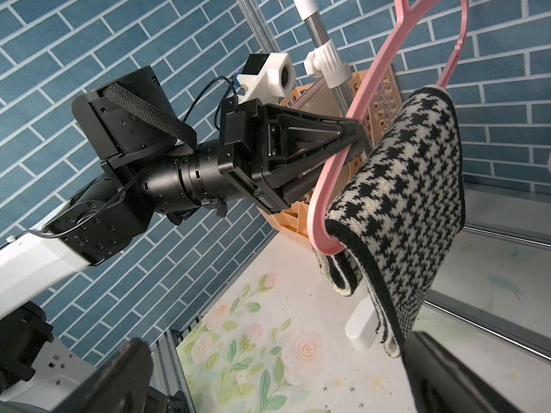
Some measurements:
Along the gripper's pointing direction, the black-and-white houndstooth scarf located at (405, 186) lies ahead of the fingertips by 17.0 cm.
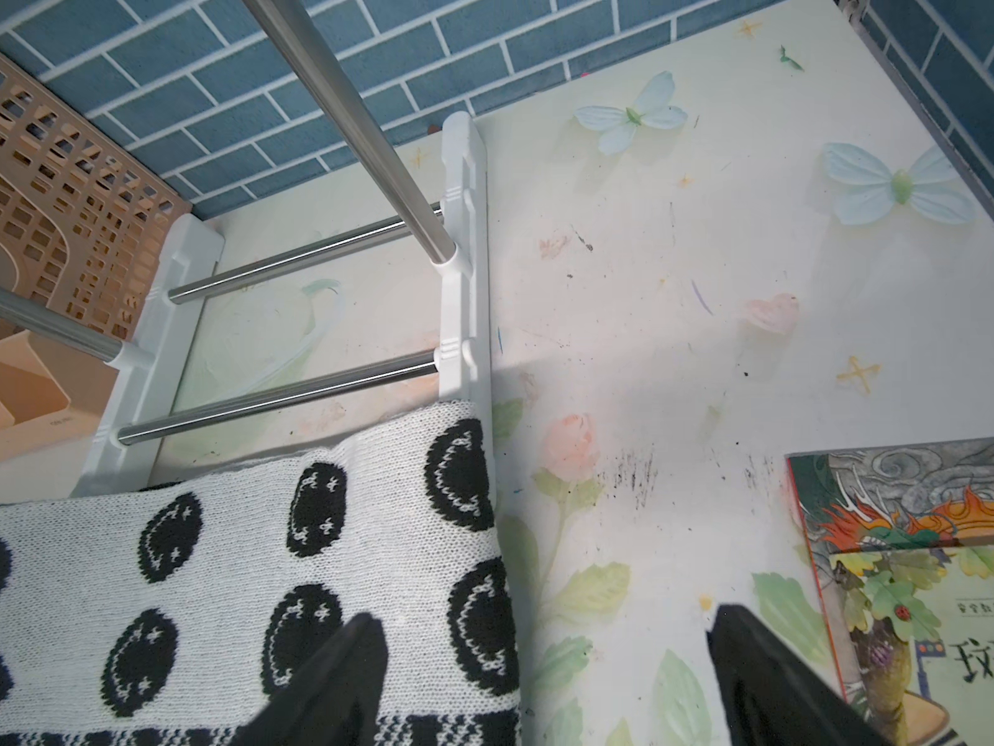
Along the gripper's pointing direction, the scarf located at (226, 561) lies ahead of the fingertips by 15.9 cm.
